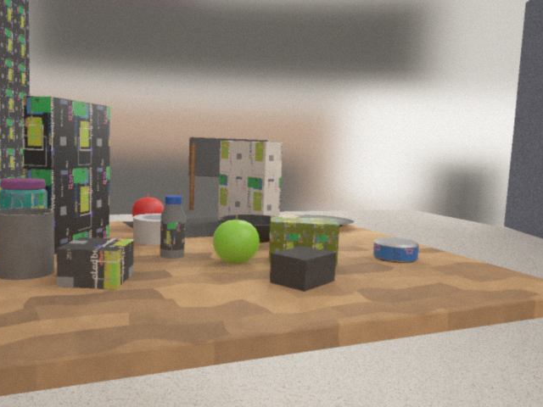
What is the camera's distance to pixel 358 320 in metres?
0.622

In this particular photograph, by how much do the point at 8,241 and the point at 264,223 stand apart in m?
0.588

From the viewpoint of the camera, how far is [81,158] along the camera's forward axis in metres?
0.957

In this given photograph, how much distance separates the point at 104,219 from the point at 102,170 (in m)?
0.104

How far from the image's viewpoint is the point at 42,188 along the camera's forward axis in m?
0.820

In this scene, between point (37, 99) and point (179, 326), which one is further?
point (37, 99)

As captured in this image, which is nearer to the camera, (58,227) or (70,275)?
(70,275)

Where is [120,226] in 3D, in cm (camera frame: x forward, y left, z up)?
(120.5, 36.7, -5.7)

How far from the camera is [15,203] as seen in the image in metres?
0.786

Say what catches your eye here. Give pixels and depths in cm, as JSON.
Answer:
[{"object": "box", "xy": [302, 268], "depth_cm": 73.1}, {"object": "can", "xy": [395, 250], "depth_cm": 94.4}]

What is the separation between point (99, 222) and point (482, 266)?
0.762 m

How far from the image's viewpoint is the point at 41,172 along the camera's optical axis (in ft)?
2.846

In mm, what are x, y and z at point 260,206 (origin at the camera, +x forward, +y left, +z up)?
(1240, 27, -7)

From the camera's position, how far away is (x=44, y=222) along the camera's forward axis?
0.736m

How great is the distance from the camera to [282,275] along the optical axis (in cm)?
75.5

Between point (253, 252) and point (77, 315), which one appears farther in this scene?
point (253, 252)

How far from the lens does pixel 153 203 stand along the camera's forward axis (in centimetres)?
119.2

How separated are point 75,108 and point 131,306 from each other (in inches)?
18.41
